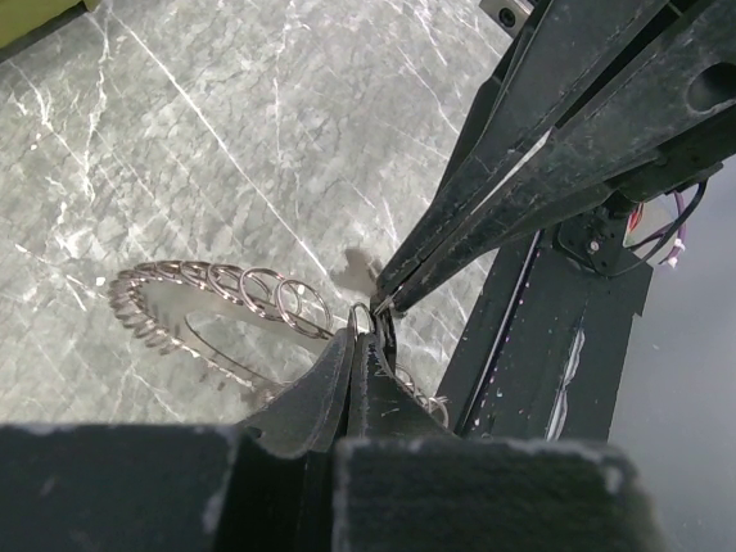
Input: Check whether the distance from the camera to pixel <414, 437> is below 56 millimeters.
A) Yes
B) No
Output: B
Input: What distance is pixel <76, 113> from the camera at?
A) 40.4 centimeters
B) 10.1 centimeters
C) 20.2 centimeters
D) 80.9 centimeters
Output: A
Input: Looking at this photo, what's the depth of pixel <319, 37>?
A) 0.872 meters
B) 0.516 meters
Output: B
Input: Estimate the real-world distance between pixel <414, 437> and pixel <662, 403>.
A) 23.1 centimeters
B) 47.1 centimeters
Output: B
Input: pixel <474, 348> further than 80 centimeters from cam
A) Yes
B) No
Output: B
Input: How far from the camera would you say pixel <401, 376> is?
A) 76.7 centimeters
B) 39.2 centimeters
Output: B
